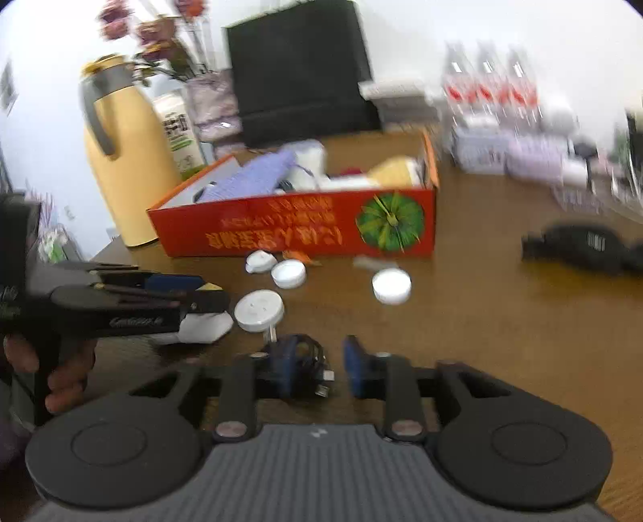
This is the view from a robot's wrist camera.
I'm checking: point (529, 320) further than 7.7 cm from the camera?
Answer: Yep
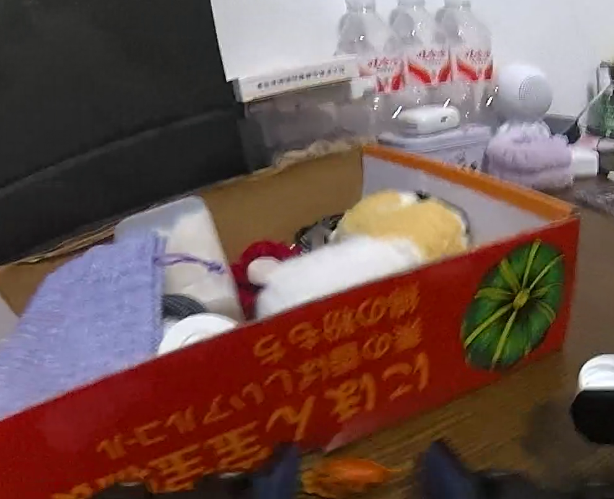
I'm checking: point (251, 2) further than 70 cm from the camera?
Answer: Nope
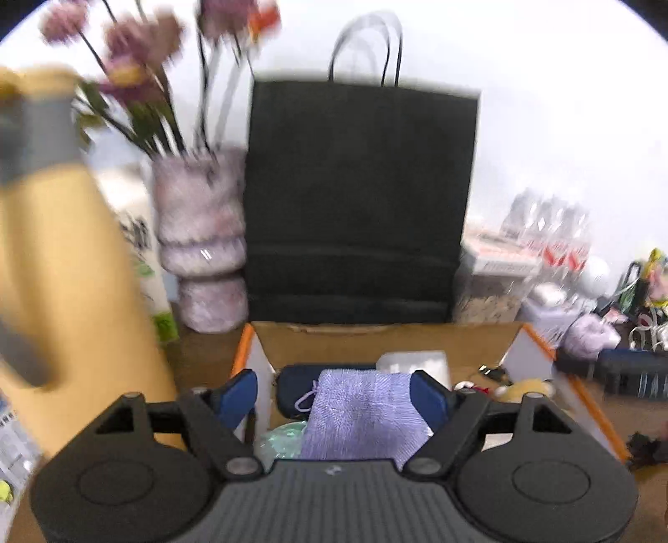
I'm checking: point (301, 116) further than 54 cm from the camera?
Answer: Nope
